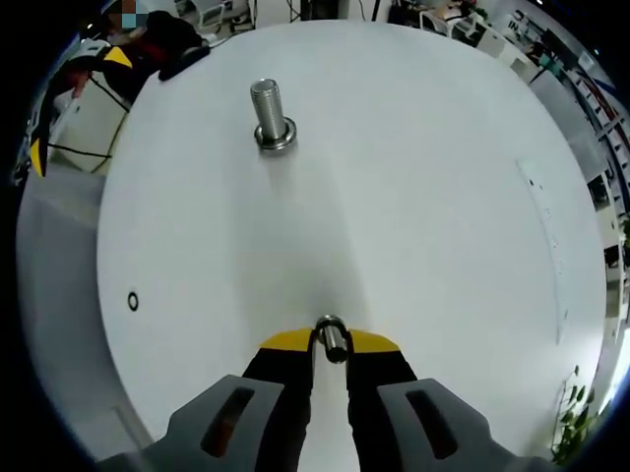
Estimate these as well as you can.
Which is at a greater distance from the camera, pixel [419, 223] or pixel [228, 347]?
A: pixel [228, 347]
B: pixel [419, 223]
=> B: pixel [419, 223]
What's the camera depth reading for pixel [190, 155]?
A: 16.8 centimetres
B: 66.0 centimetres
C: 33.3 centimetres
D: 130.9 centimetres
=> A: 16.8 centimetres
Depth of pixel [388, 163] from the viewer?
A: 16.7 centimetres
B: 28.6 centimetres
=> A: 16.7 centimetres
Estimate the distance that separates pixel [190, 155] and pixel [419, 223].
A: 22.3 centimetres
B: 35.1 centimetres
C: 55.1 centimetres
=> A: 22.3 centimetres
Distance, pixel [446, 184] to pixel [388, 163]?
A: 2.8 centimetres
B: 1.3 centimetres
C: 6.0 centimetres
=> C: 6.0 centimetres
